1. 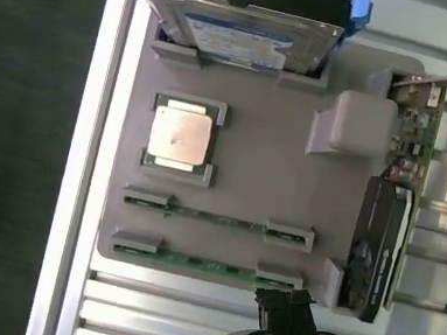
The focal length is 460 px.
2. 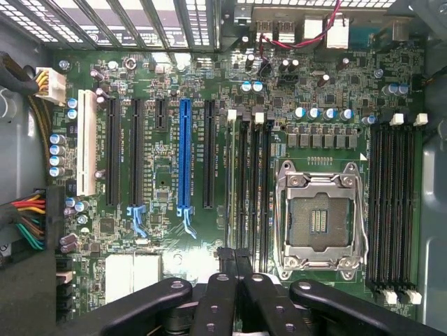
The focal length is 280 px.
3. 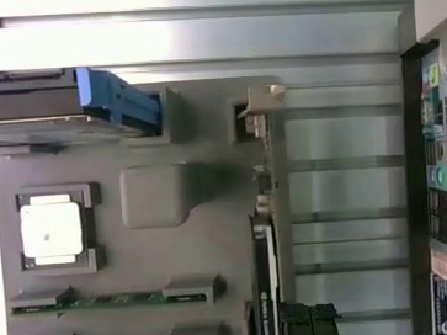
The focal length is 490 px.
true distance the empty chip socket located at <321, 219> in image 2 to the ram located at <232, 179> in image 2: 0.08 meters.
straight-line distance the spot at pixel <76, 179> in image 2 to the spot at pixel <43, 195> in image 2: 0.03 meters.
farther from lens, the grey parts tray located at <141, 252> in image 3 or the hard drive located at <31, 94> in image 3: The grey parts tray.
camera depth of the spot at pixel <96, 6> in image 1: 1.22 meters.
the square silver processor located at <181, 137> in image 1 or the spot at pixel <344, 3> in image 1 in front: The spot at pixel <344, 3> in image 1.
